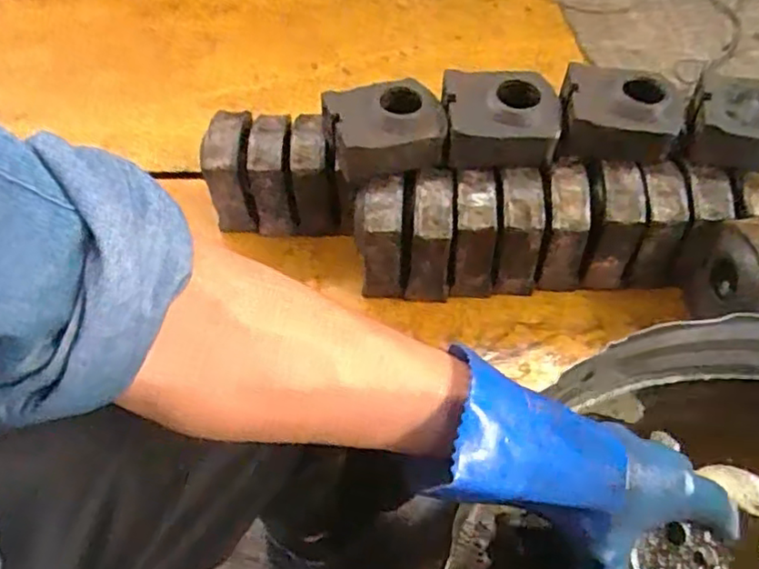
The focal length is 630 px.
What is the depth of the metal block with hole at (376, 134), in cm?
105.1
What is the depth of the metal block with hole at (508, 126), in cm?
107.1
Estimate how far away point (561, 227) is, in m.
1.050
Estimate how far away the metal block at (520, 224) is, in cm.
108.6
